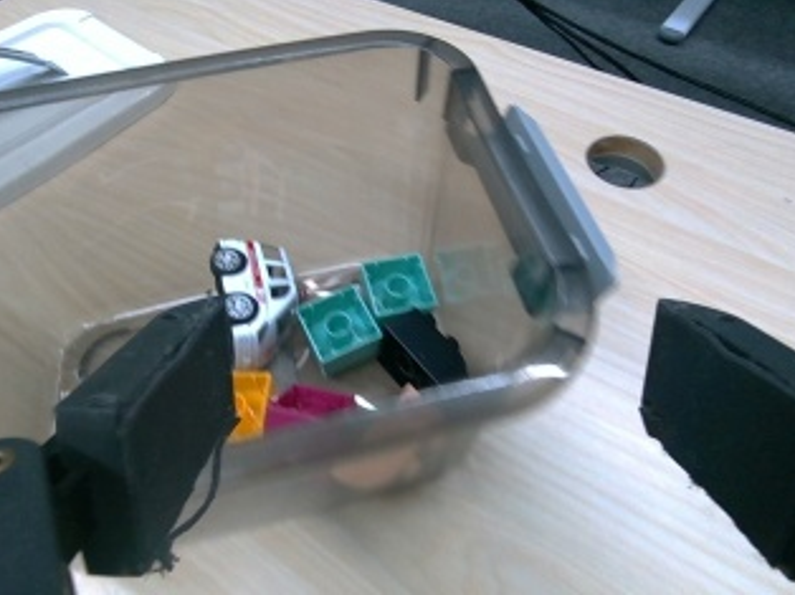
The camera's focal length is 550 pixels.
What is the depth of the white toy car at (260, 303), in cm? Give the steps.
Real size ≈ 5.9 cm
Edge pixels: (245, 241), (273, 354)
Size in the image = √((273 - 245)² + (354 - 241)²) = 116 px
Distance = focal length · real size / size in the image = 550 · 5.9 / 116 = 28.0 cm
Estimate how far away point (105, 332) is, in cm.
29.5
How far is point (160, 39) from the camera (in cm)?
45.3
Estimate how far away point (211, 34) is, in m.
0.45
